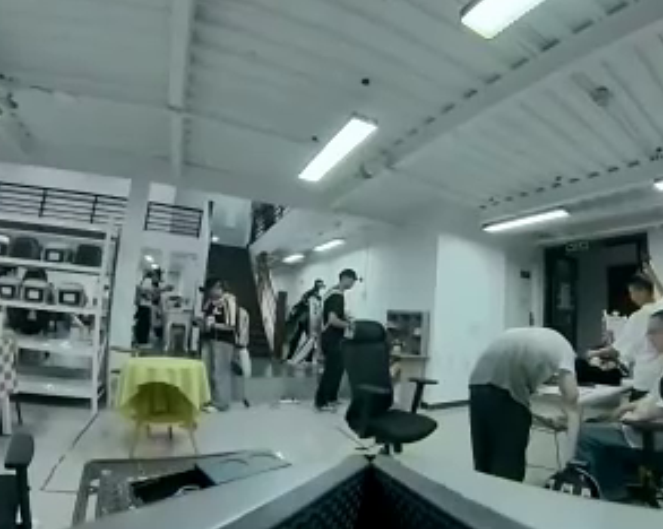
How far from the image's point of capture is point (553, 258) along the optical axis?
4757mm

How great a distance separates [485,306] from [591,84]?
342.1 cm

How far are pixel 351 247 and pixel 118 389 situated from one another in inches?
159.32

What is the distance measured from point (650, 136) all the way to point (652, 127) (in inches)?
6.19

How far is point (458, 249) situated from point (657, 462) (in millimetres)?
3595

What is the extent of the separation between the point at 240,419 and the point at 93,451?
60.59 inches

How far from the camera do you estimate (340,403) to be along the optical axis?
14.188ft

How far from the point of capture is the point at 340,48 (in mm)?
2100

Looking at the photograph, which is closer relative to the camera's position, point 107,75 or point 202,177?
point 107,75

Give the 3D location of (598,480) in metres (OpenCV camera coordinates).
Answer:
(1.605, 1.324, 1.476)

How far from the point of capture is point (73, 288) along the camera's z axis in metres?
3.255

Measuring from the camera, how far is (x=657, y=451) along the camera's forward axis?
1233 mm

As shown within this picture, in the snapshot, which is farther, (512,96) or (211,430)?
(211,430)

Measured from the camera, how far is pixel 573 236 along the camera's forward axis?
4.437 metres

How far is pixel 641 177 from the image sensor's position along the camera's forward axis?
267.0cm

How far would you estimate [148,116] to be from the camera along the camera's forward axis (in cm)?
308.9

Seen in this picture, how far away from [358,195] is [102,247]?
321.4cm

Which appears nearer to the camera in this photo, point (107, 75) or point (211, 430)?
point (107, 75)

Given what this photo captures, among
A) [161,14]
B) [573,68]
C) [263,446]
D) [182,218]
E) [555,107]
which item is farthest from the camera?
[182,218]

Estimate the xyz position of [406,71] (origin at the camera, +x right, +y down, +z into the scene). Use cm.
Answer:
(49.9, -138.5, 222.9)

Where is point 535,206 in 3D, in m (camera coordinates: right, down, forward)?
(2.589, -0.780, 3.905)

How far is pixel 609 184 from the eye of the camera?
3.005 metres

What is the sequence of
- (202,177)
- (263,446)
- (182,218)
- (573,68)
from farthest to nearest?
(182,218) > (202,177) > (263,446) > (573,68)
